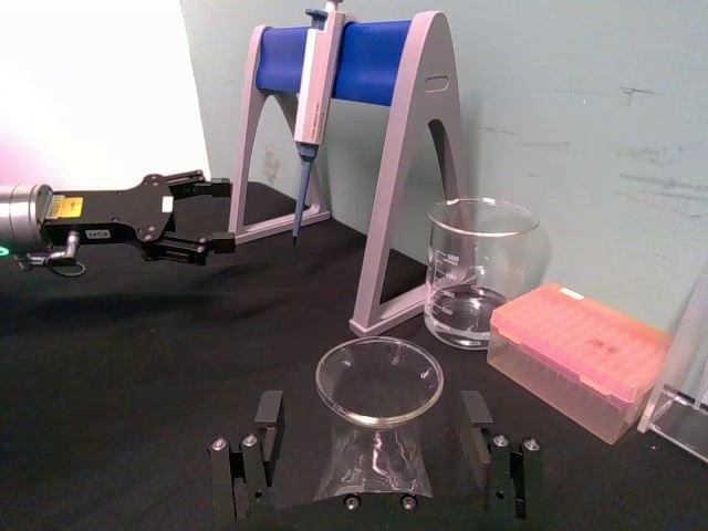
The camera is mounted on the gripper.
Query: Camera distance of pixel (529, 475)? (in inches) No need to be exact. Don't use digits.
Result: Five inches
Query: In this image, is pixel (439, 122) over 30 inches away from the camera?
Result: Nope
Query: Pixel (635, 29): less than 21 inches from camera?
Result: Yep
